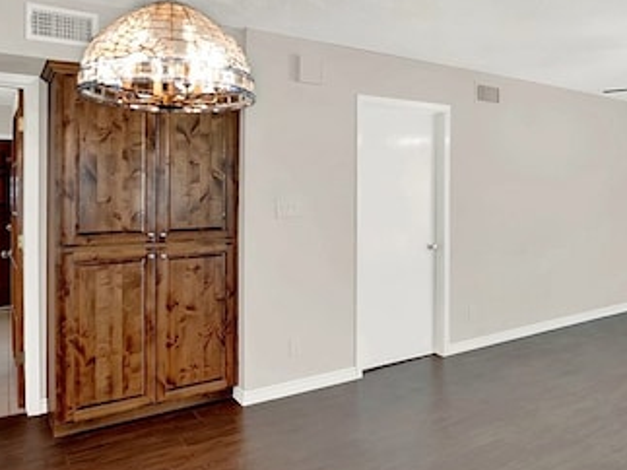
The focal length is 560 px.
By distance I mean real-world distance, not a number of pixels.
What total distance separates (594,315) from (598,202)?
4.14ft

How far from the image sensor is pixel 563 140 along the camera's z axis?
5626 mm

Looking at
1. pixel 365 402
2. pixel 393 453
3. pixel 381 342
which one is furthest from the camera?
pixel 381 342

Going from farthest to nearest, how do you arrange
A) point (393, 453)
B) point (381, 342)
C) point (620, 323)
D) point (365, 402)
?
point (620, 323), point (381, 342), point (365, 402), point (393, 453)

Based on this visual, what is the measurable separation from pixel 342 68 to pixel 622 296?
4.52 metres

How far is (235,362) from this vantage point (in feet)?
13.1

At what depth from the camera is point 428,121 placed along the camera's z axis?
4.83m

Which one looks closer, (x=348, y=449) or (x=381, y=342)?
(x=348, y=449)

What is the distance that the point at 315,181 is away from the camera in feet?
13.5

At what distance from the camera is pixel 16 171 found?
426 centimetres

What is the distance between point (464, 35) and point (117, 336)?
3027mm

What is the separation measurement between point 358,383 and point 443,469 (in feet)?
4.53

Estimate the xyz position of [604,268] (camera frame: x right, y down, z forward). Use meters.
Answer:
(3.35, 0.39, 6.13)

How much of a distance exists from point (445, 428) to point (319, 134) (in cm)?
215

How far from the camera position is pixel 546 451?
3.11 metres

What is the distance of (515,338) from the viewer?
5365 millimetres

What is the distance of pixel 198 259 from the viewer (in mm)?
3801

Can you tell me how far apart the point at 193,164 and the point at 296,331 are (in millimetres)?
1368

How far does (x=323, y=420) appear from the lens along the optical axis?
3673 millimetres

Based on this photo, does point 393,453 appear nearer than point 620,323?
Yes

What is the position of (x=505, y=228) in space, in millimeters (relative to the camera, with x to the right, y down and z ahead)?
(1863, -69, 5231)

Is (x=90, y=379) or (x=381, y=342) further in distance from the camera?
(x=381, y=342)

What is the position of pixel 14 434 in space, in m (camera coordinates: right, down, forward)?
(-1.74, 1.16, 3.69)
